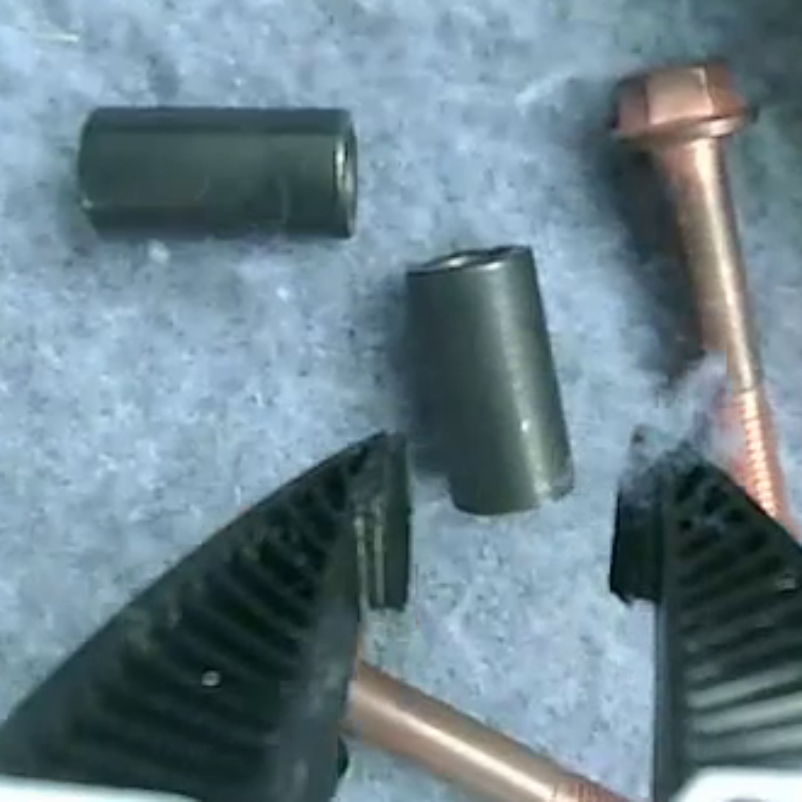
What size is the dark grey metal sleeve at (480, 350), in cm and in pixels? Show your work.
True size ≈ 3.6 cm
Endpoints: (462, 254), (511, 512)
Size in pixels = sqrt((511 - 462)^2 + (512 - 254)^2) = 263 px
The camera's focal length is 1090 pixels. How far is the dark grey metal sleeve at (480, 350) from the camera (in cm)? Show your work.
Depth = focal length * true size / size in pixels = 1090 * 3.6 / 263 = 14.9 cm
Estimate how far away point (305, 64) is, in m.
0.154
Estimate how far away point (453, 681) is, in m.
0.165
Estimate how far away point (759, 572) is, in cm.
10.1
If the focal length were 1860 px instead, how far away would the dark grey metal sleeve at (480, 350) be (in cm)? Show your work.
Depth = focal length * true size / size in pixels = 1860 * 3.6 / 263 = 25.5 cm
